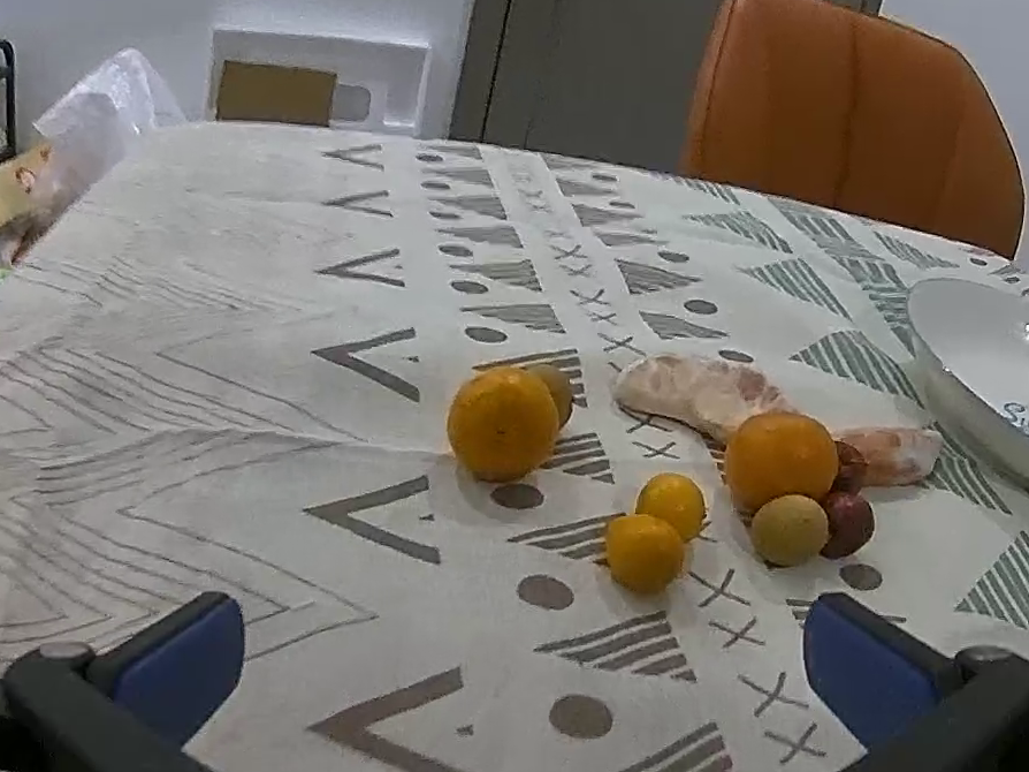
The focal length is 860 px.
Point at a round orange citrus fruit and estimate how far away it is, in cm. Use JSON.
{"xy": [642, 545], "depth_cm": 27.0}
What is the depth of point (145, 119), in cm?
145.2
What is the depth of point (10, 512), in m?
0.235
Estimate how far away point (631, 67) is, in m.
1.727
